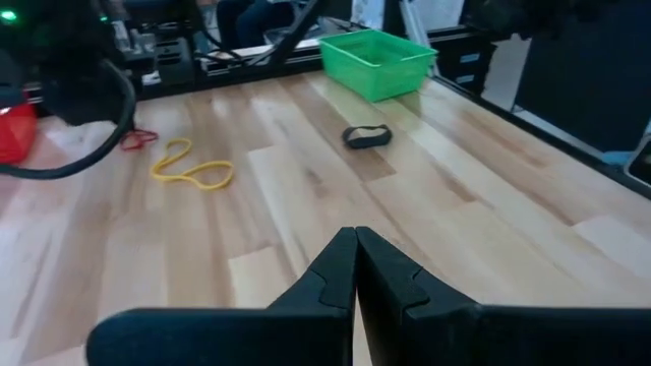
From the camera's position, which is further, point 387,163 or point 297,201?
point 387,163

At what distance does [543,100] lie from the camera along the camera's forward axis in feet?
6.668

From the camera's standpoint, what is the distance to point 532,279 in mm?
231

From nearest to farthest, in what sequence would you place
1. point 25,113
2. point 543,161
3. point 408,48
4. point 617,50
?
1. point 543,161
2. point 25,113
3. point 408,48
4. point 617,50

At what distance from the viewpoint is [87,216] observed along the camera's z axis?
29.0 centimetres

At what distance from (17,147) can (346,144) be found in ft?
1.167

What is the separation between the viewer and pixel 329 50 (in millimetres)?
490

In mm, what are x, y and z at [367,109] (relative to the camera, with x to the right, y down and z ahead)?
(54, -103, 443)

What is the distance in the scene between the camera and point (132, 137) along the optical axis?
39.4 centimetres

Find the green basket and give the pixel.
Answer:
(378, 61)

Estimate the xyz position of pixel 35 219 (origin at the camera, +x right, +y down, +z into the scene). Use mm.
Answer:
(-258, 29, 287)

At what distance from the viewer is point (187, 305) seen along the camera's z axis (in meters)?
0.220

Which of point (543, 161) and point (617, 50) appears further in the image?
point (617, 50)

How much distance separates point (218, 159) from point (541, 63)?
227.5cm

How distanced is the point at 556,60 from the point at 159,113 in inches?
86.69

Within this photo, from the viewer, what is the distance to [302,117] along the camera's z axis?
1.403ft

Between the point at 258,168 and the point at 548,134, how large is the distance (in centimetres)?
33.6

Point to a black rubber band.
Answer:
(367, 136)

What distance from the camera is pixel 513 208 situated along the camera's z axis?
0.942 feet
